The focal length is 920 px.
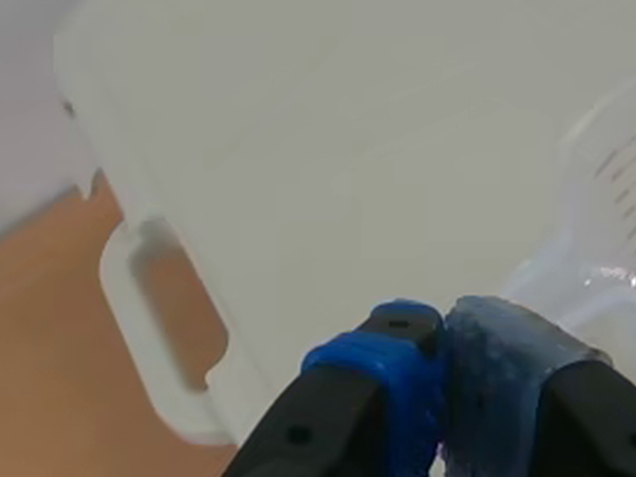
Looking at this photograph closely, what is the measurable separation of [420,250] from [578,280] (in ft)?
0.424

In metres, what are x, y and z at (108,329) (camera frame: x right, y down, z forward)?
(-0.163, 0.072, 0.721)

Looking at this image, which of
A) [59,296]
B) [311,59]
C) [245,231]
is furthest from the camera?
[59,296]

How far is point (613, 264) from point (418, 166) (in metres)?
0.120

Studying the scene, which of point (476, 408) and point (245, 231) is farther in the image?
point (245, 231)

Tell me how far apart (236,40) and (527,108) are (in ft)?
0.590

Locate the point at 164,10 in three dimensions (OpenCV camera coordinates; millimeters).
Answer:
(-90, -134, 559)

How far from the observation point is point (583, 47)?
0.424 meters

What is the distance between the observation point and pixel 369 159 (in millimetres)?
429

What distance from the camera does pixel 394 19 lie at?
483 millimetres

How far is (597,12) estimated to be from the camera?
1.423 feet

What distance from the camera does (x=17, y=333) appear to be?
75.4 centimetres

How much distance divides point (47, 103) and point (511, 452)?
2.499ft

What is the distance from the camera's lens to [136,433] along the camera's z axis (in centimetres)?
65.0

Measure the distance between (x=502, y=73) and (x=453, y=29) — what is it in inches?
1.73

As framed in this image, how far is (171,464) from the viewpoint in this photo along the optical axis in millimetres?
623

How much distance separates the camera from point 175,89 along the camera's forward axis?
1.668 feet

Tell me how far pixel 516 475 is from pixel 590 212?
0.724 feet

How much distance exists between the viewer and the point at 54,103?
0.796 metres

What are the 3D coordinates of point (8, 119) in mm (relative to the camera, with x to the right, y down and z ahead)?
(-257, -98, 785)

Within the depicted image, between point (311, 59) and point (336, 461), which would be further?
point (311, 59)

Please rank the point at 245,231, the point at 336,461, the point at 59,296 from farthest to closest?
the point at 59,296
the point at 245,231
the point at 336,461
